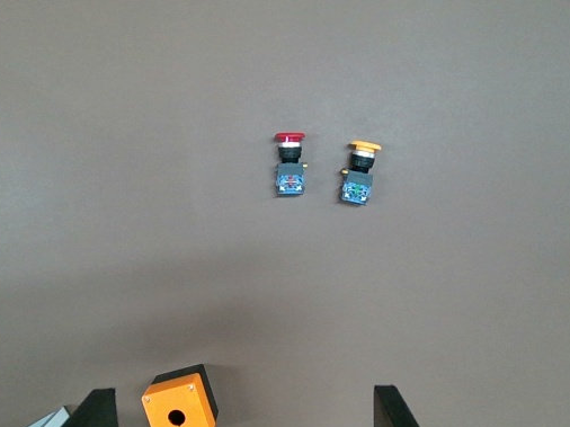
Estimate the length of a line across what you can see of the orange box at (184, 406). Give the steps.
True size: about 8.7 cm
Edges: (147, 417), (213, 399)
Size in the image = sqrt((213 - 147)^2 + (417 - 399)^2) = 68 px
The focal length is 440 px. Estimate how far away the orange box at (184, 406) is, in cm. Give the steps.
Depth = focal length * true size / size in the image = 440 * 8.7 / 68 = 56.3 cm
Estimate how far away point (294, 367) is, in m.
0.601
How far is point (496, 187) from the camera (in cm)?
56.7
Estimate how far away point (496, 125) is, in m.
0.558
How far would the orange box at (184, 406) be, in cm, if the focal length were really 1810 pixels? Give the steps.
Depth = focal length * true size / size in the image = 1810 * 8.7 / 68 = 231.6 cm
